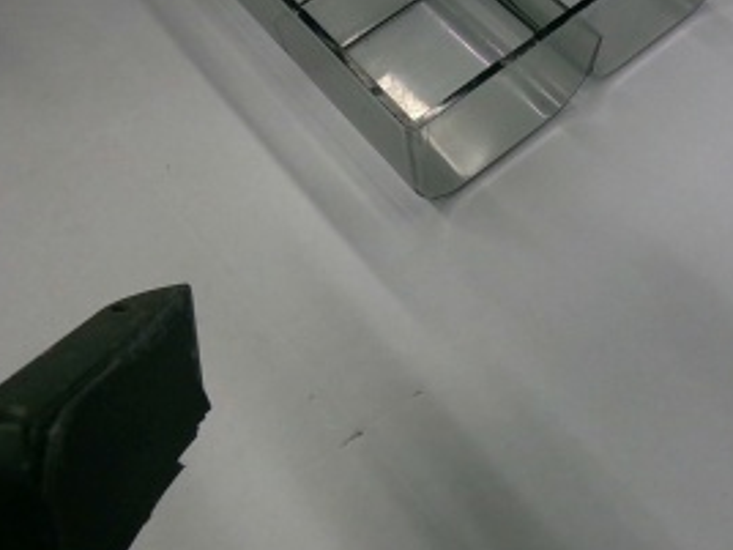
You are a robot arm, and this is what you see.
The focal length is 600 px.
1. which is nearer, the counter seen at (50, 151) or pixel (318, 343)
pixel (318, 343)
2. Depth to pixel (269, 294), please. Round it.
around 16 centimeters
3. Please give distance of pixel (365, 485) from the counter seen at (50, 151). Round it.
around 14 centimeters
